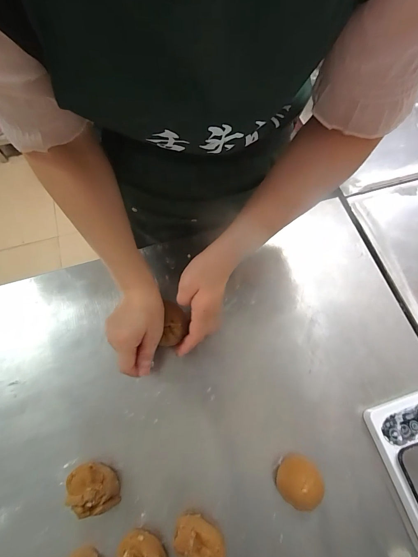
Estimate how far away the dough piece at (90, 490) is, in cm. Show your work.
Edges: (93, 461), (93, 516)
Real size ≈ 6.5 cm
Apparent size = 516 - 461 = 55 px
Focal length ≈ 280 px
Depth = focal length · real size / apparent size = 280 · 6.5 / 55 = 33.1 cm
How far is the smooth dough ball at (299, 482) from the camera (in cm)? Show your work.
Edges: (299, 454), (299, 511)
Real size ≈ 6.8 cm
Apparent size = 511 - 454 = 57 px
Depth = focal length · real size / apparent size = 280 · 6.8 / 57 = 33.4 cm
